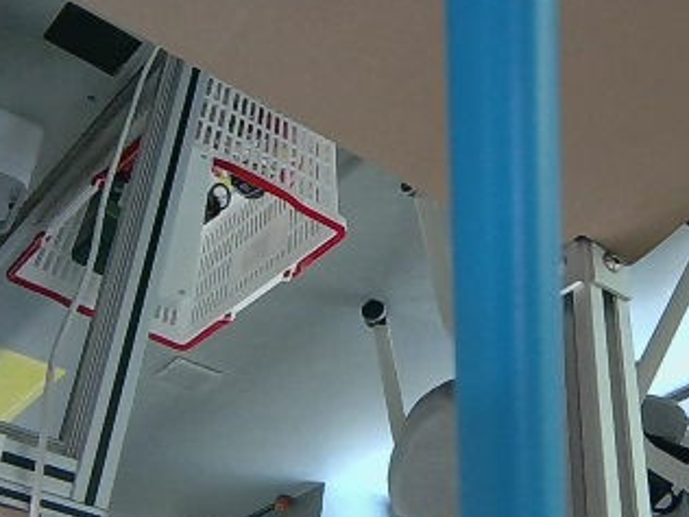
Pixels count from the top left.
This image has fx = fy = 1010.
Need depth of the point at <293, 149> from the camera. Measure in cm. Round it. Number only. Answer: 168
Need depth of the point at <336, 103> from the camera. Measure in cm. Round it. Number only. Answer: 43
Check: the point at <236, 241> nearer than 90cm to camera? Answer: No
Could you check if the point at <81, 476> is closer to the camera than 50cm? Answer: No
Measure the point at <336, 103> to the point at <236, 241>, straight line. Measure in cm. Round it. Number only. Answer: 147
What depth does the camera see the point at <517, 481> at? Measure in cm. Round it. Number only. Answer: 13
